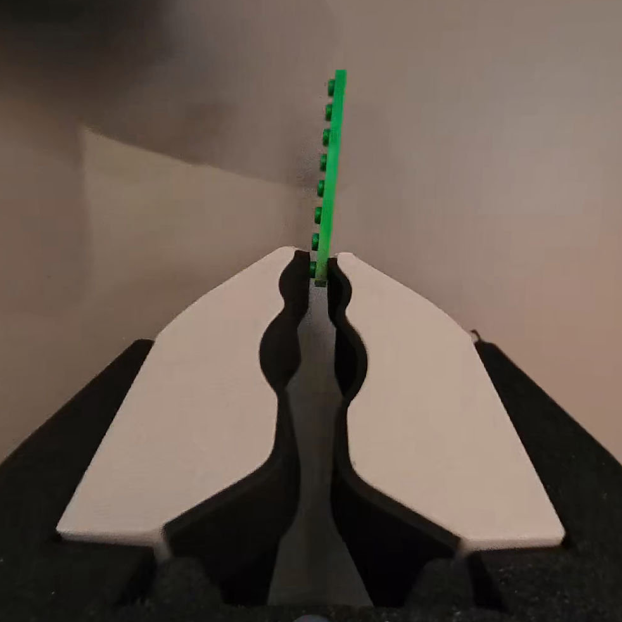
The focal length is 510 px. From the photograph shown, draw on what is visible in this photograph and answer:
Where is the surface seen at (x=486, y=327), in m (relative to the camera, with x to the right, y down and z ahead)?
(0.056, 0.005, 0.161)

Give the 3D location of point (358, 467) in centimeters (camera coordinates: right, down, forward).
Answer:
(0.7, 2.2, 7.2)

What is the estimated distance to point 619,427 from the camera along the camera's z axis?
0.150 m

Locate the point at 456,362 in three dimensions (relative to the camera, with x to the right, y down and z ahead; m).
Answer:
(0.026, 0.009, 0.090)

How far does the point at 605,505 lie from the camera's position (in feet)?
0.220

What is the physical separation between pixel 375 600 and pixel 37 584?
11.4cm

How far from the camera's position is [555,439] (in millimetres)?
76

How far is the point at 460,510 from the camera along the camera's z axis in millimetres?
67

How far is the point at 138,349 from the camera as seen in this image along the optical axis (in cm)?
9.4

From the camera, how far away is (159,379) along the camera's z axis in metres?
0.087

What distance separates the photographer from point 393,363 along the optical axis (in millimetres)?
90

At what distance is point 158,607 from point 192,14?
8.27 inches

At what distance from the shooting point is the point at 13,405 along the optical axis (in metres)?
0.174

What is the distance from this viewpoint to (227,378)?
0.285 feet
